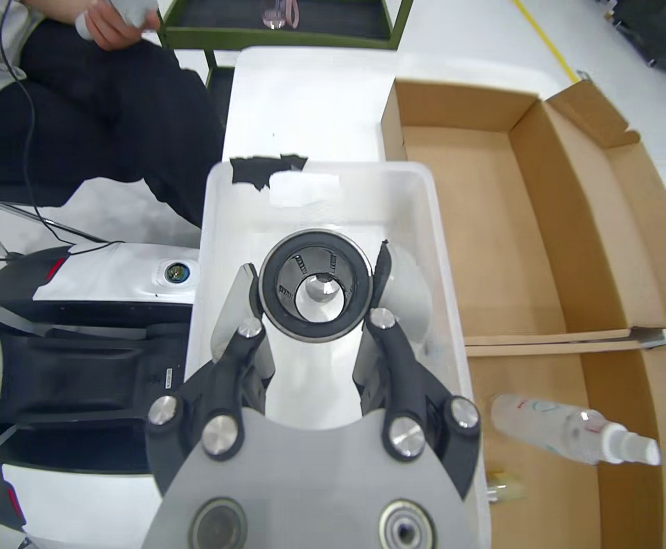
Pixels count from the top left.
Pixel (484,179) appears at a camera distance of 337 mm.
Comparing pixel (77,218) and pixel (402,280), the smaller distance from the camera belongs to pixel (402,280).
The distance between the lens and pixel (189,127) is 431 mm.
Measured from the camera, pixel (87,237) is 652 mm away.
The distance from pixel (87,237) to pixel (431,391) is 896 mm.
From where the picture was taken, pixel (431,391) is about 75 mm away.
